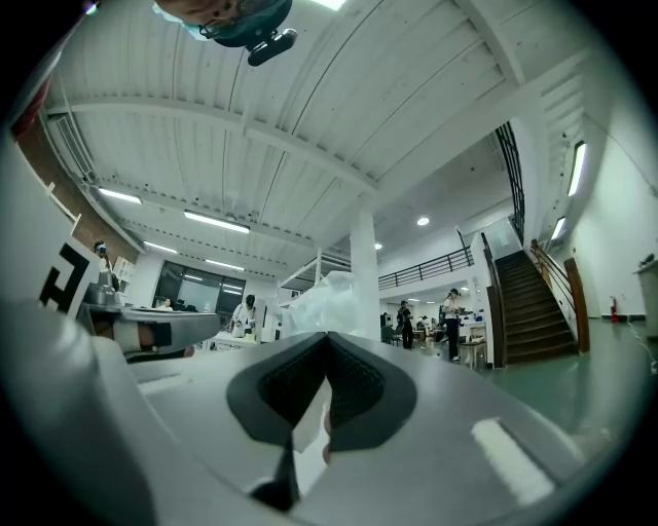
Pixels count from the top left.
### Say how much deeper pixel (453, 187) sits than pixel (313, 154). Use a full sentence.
Along the optical axis, pixel (453, 187) is offset behind pixel (313, 154) by 317cm.

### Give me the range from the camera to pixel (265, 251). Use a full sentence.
The distance from the camera to pixel (265, 251) comes out to 408cm.

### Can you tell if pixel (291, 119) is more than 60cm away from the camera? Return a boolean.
true

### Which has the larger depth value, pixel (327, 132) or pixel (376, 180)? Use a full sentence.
As for pixel (327, 132) and pixel (376, 180), the farther away is pixel (376, 180).

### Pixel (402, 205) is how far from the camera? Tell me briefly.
In camera coordinates, pixel (402, 205) has a depth of 575cm.

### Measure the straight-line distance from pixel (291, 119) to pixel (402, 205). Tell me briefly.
From pixel (291, 119) to pixel (402, 205) it is 565cm.

